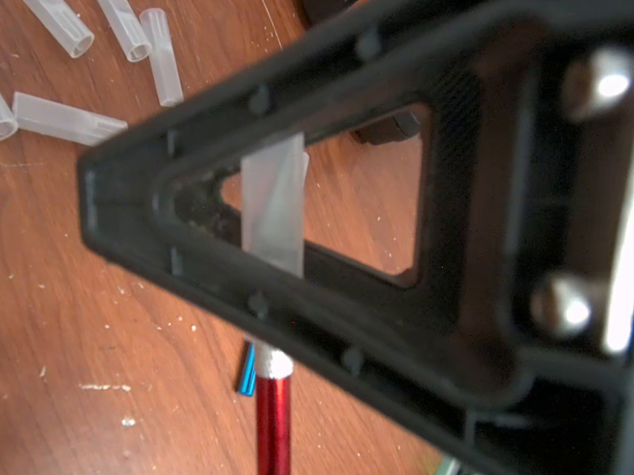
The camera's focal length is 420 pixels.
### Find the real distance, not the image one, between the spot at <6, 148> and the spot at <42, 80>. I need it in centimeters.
Around 3.3 cm

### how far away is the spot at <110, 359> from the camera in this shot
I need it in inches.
Around 6.1 in

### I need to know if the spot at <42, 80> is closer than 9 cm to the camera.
Nope

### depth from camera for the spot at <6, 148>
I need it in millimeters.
Around 147 mm

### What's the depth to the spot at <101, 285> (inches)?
Around 6.3 in

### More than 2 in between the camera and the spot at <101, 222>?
Yep

